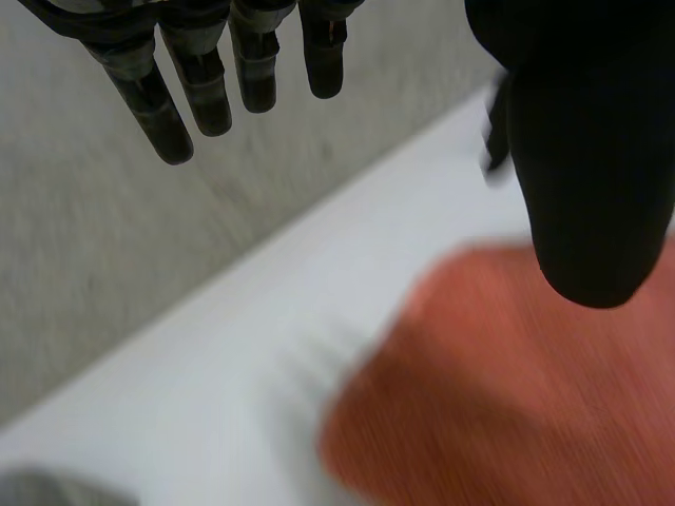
Seen from the camera, the surface at [302, 224] lies at a depth of 679 mm.
Along the camera's viewing axis, the surface at [80, 485] is 351 mm out.
The camera is separated from the surface at [212, 421] by 339 mm.
